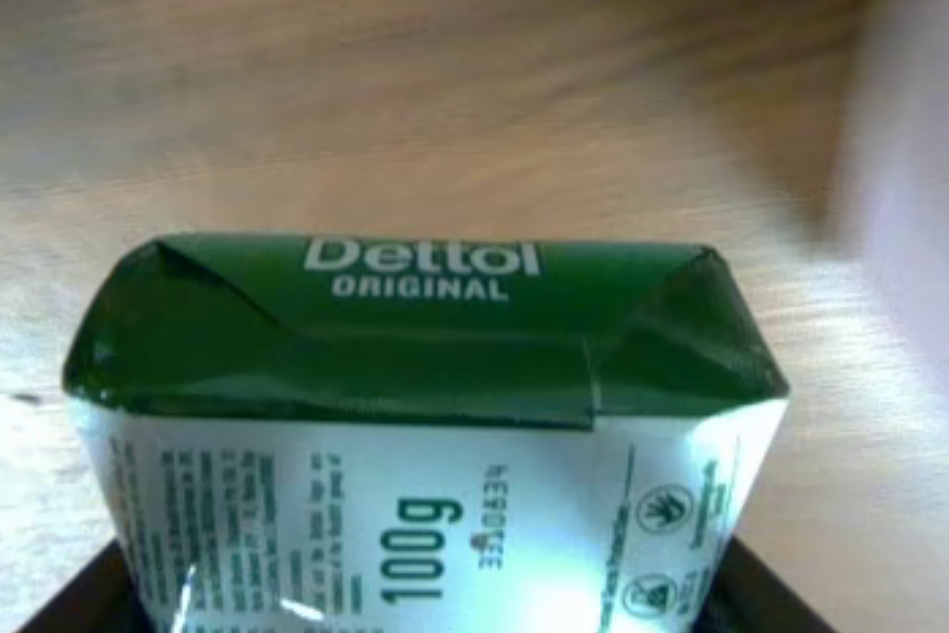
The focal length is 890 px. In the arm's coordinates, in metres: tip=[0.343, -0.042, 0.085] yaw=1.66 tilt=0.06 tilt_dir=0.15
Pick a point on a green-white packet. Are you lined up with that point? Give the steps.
Green-white packet: at (430, 433)
Where the gripper would land: (426, 163)
Offset right in the image ≈ 0.001 m
Offset up in the image ≈ 0.034 m (as if seen from straight overhead; perspective puts the point's pixel below the landing spot)
Image right, in the arm's axes = (cos(yaw), sin(yaw)) = (cos(1.66), sin(1.66)) = (-0.089, 0.996)
Image up, in the arm's axes = (-sin(yaw), cos(yaw)) = (-0.996, -0.089)
Move = offset right × image right + offset up × image up = 0.001 × (-0.089, 0.996) + 0.034 × (-0.996, -0.089) = (-0.034, -0.002) m
New position = tip + move = (0.343, -0.042) + (-0.034, -0.002) = (0.309, -0.044) m
Length of the move = √((-0.034)² + (-0.002)²) = 0.034 m
Lined up (within 0.02 m)? 0.034 ≥ 0.02, so no
